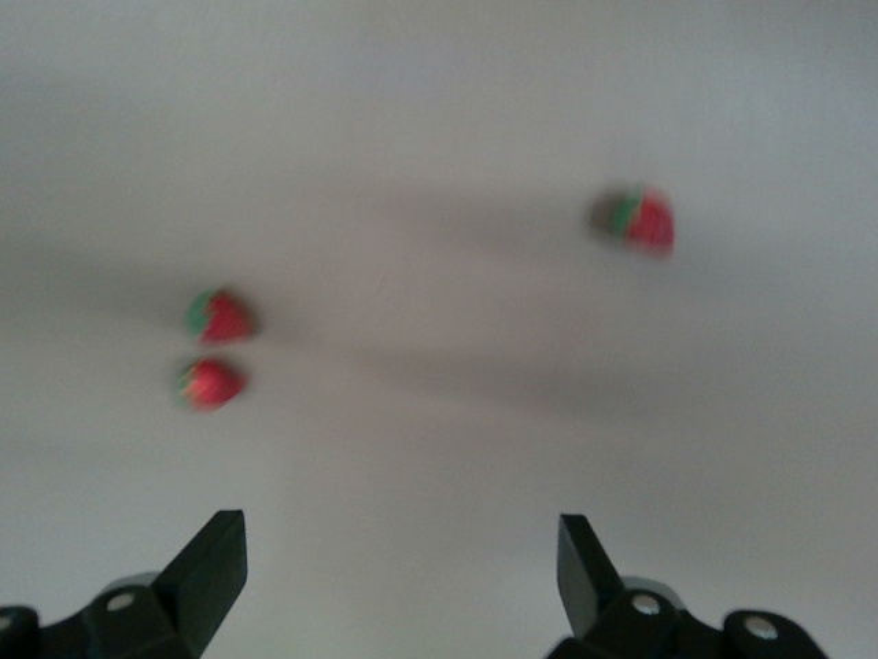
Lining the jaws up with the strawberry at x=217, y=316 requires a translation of 11.8 centimeters to the left and 5.2 centimeters up.
